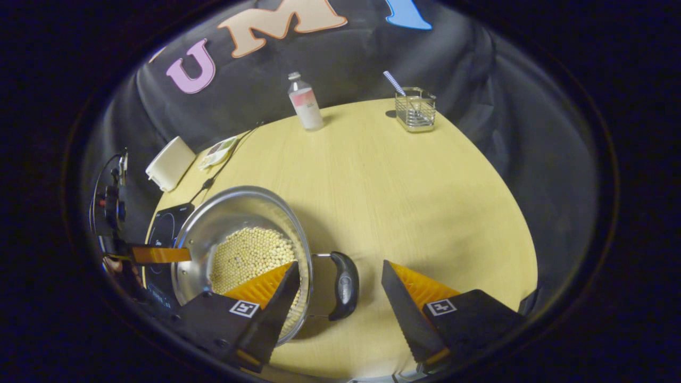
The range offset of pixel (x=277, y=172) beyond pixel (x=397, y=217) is 12.1 cm.
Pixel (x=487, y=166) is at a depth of 25.5 cm.
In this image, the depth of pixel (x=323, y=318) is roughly 16.3 cm.
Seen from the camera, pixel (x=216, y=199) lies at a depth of 23.6 cm.
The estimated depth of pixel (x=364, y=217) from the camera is 25.0 cm.
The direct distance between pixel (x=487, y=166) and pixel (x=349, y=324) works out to 39.8 cm.
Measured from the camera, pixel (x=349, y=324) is 15.5 cm away.
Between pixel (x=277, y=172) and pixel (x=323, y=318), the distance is 32.8 cm.
